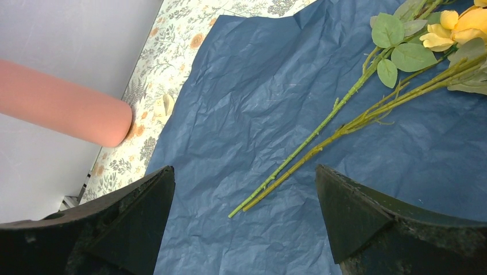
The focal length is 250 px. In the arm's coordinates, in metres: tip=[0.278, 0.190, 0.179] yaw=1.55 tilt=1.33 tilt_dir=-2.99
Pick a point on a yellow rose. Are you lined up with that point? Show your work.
Yellow rose: at (460, 28)
Where the gripper would land, going straight down: (333, 204)
Error right in the picture ~ 0.148 m
Error up in the picture ~ 0.144 m
Picture right, in the arm's axes = (cos(yaw), sin(yaw)) = (cos(1.55), sin(1.55)) = (0.021, 1.000)
Picture up, in the arm's axes = (-sin(yaw), cos(yaw)) = (-1.000, 0.021)
Move = error right * picture right + error up * picture up = 0.148 * (0.021, 1.000) + 0.144 * (-1.000, 0.021) = (-0.141, 0.151) m
Goal = tip + move = (0.278, 0.190) + (-0.141, 0.151) = (0.137, 0.341) m
Length of the move = sqrt((-0.141)**2 + 0.151**2) = 0.207 m
Lined up (within 0.02 m)? 0.207 >= 0.02, so no
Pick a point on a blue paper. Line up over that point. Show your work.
Blue paper: at (276, 66)
Where the gripper would land, going straight down: (333, 204)
Error right in the picture ~ -0.052 m
Error up in the picture ~ 0.206 m
Picture right, in the arm's axes = (cos(yaw), sin(yaw)) = (cos(1.55), sin(1.55)) = (0.021, 1.000)
Picture up, in the arm's axes = (-sin(yaw), cos(yaw)) = (-1.000, 0.021)
Move = error right * picture right + error up * picture up = -0.052 * (0.021, 1.000) + 0.206 * (-1.000, 0.021) = (-0.207, -0.048) m
Goal = tip + move = (0.278, 0.190) + (-0.207, -0.048) = (0.071, 0.142) m
Length of the move = sqrt((-0.207)**2 + (-0.048)**2) = 0.212 m
Lined up before the move (within 0.02 m)? 0.212 >= 0.02, so no
